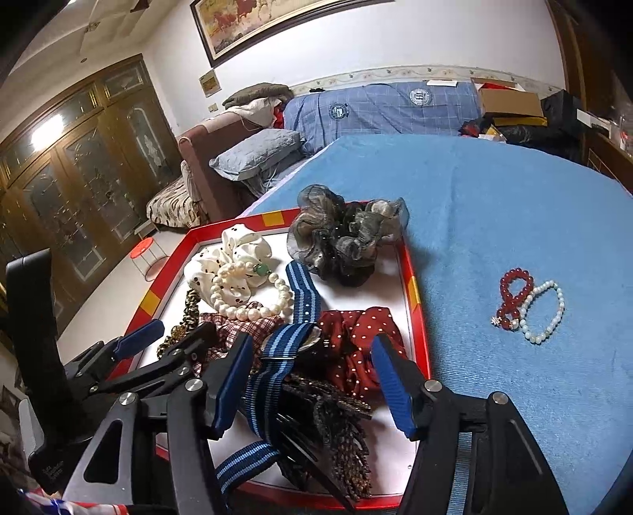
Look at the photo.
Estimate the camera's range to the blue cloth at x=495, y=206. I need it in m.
0.235 metres.
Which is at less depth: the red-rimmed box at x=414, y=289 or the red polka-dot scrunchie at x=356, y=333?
The red polka-dot scrunchie.
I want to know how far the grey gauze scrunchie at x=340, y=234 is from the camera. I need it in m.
0.184 metres.
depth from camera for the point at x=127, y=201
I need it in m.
2.460 metres.
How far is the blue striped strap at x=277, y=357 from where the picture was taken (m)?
0.126 metres.
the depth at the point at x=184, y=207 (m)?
1.885 metres.
